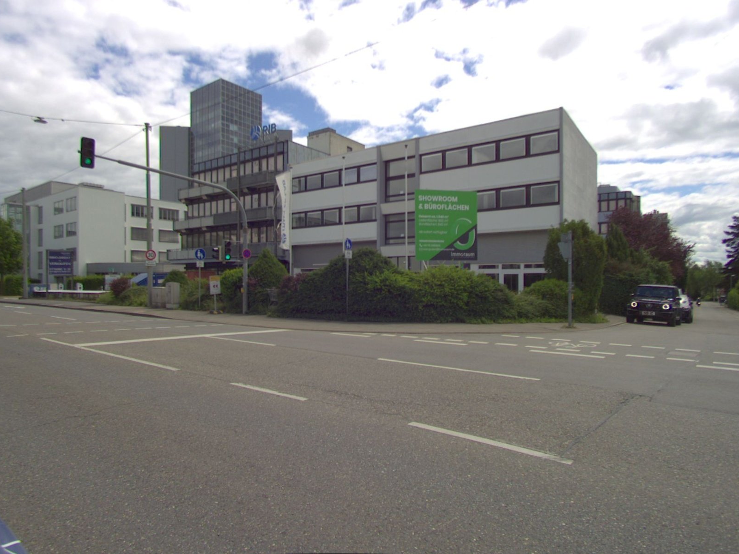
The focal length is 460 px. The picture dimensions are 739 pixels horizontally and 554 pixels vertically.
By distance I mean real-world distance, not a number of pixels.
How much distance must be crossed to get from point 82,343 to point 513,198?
115ft

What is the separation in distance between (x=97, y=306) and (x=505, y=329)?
27.6 m

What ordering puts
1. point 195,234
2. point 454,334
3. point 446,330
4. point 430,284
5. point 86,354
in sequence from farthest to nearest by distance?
point 195,234, point 430,284, point 446,330, point 454,334, point 86,354

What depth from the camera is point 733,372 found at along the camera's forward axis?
8.57m

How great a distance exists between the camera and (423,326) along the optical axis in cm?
1680

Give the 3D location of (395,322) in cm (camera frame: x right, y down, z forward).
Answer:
(92, 162, 1690)

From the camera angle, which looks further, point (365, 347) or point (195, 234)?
point (195, 234)

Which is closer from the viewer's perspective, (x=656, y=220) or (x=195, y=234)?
(x=656, y=220)

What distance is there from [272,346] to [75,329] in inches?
360

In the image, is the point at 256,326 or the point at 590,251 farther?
the point at 590,251

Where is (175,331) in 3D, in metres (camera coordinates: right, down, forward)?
(-6.76, 1.84, 15.66)

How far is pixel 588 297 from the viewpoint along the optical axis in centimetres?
2116

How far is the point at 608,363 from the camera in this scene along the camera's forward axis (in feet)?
30.5

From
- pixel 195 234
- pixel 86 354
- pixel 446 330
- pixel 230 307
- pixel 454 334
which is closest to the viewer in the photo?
pixel 86 354

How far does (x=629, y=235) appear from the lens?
38.9 m

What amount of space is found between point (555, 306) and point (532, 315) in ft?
5.58

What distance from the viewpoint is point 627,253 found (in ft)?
105

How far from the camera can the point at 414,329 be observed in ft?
52.2

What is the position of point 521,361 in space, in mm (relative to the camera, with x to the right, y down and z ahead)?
(3020, 1640, 9449)

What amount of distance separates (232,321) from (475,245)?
11.2 metres

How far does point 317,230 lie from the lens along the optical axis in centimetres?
4484

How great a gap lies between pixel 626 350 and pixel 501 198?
81.2 feet

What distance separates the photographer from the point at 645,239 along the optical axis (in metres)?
39.2
